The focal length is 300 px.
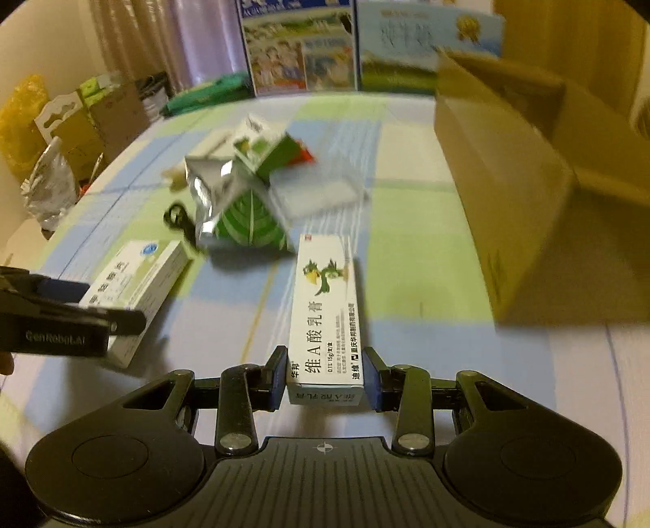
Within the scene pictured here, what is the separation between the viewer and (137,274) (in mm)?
216

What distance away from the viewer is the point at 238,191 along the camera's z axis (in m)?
0.255

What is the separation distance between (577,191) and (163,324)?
0.949 ft

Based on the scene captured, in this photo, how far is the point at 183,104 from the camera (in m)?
0.542

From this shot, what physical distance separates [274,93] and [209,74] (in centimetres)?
116.5

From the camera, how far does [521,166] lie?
0.478ft

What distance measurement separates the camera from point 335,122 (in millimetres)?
431

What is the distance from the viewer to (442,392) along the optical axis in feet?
0.282

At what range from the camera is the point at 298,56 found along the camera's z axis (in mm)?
468

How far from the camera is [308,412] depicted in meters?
0.175

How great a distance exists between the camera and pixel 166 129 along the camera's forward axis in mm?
513

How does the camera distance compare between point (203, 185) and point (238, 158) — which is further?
point (238, 158)

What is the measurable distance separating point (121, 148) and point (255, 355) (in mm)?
1281

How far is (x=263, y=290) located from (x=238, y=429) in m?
0.181

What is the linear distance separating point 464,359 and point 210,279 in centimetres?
21.1

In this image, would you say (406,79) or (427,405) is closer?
(427,405)

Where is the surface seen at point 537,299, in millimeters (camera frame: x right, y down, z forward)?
(140, 12, 164)

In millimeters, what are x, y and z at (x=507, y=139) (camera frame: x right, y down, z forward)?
(122, -94, 160)

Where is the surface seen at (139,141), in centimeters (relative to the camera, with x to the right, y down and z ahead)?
(-38.4, -29.2, 50.2)

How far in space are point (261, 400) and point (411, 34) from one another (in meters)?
0.596

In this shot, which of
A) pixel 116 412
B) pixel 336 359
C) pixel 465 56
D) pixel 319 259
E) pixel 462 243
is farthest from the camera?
pixel 465 56

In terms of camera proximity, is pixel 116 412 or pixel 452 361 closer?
pixel 116 412

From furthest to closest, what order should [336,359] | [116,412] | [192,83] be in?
[192,83] → [336,359] → [116,412]
